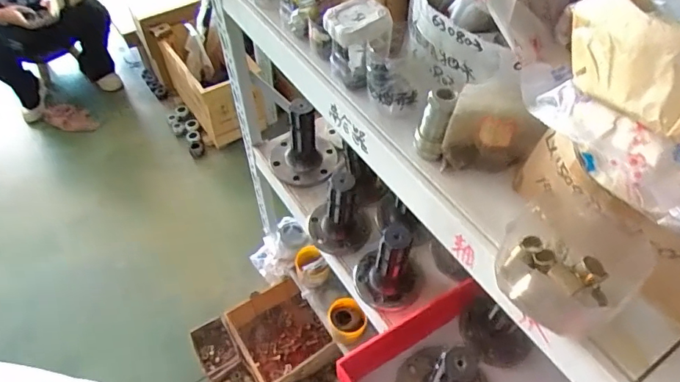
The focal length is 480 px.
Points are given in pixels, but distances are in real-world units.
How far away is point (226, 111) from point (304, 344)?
0.891 m

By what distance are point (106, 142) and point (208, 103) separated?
0.436 meters

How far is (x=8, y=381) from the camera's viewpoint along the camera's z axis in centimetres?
20.2

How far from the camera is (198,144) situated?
73.82 inches

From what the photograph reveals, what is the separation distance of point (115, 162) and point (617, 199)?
1858 millimetres

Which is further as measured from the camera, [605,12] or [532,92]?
[532,92]

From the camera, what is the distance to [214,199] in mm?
1799

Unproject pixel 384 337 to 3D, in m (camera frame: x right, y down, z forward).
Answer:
(0.064, 0.211, 0.691)

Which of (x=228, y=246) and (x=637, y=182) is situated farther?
(x=228, y=246)

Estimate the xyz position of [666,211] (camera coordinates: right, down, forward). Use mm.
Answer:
(194, 12, 286)

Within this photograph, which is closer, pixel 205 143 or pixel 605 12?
pixel 605 12

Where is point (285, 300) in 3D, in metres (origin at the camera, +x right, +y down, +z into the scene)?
(-0.170, 0.342, 1.497)

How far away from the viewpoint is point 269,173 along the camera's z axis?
0.936 meters

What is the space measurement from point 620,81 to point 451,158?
19.3cm

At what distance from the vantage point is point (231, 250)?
1.790 metres

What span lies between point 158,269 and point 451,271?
1.327 metres

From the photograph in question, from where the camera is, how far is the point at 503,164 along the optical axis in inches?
18.14

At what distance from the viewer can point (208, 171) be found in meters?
1.818

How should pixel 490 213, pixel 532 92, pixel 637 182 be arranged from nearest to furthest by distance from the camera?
1. pixel 637 182
2. pixel 532 92
3. pixel 490 213

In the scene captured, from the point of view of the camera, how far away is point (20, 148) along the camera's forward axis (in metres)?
1.804

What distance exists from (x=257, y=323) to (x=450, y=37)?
1.245m

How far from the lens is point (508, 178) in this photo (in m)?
0.464

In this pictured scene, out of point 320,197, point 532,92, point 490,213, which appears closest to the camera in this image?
point 532,92
